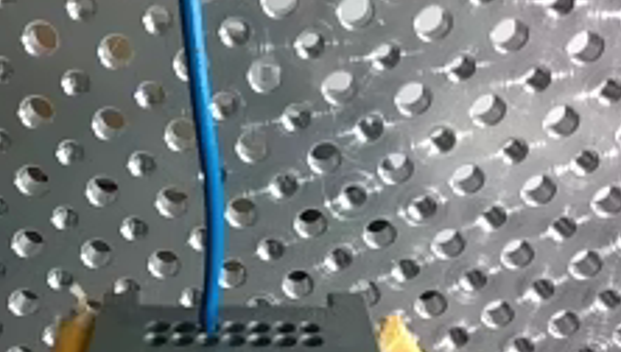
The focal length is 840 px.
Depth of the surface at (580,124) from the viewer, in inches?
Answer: The depth is 9.4 in.
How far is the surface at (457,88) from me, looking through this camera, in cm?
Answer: 23.2 cm, roughly.
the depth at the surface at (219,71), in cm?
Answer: Around 22.5 cm.
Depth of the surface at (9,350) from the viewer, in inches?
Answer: Somewhere near 9.9 in.
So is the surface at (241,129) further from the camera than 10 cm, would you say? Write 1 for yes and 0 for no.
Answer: 1
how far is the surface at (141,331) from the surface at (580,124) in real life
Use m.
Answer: They're about 0.157 m apart.
